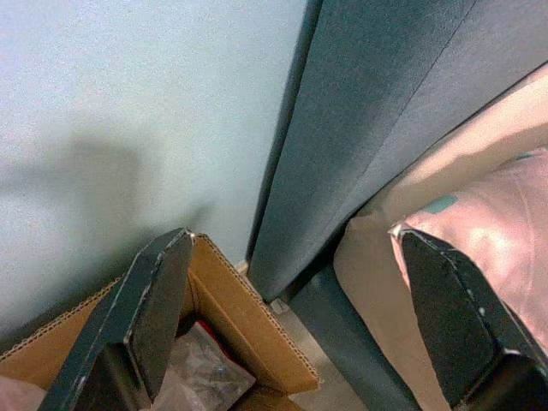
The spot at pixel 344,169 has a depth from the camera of 34.1 cm.
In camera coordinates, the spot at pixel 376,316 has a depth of 50.3 cm.
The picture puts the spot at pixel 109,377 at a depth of 6.7 cm.
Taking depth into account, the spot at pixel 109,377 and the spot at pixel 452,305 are 7.6 cm apart.
